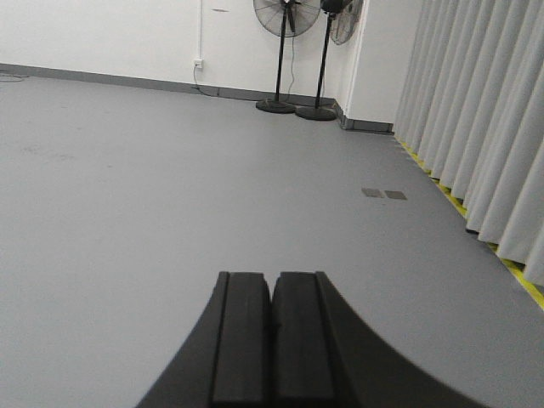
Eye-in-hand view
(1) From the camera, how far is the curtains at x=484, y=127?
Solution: 219.8cm
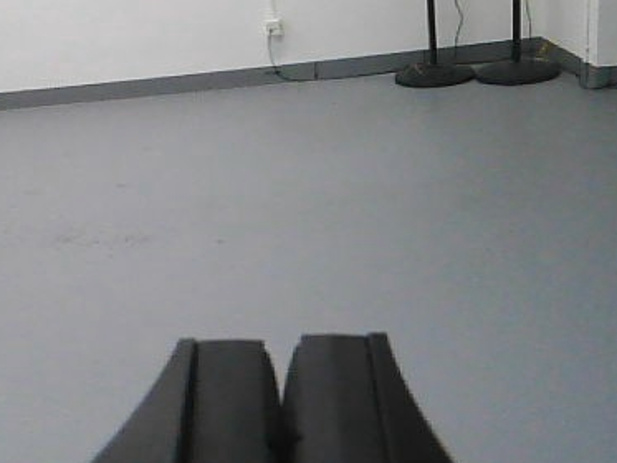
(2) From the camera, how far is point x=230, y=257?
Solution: 234.0cm
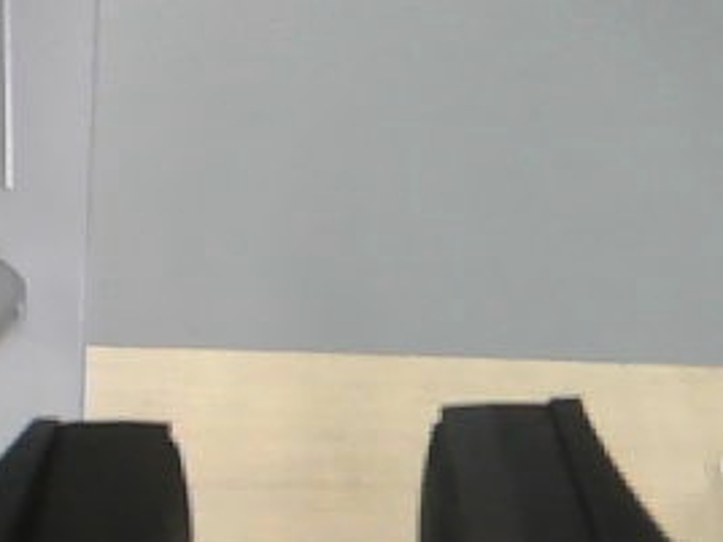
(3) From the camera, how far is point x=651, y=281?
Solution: 157.6cm
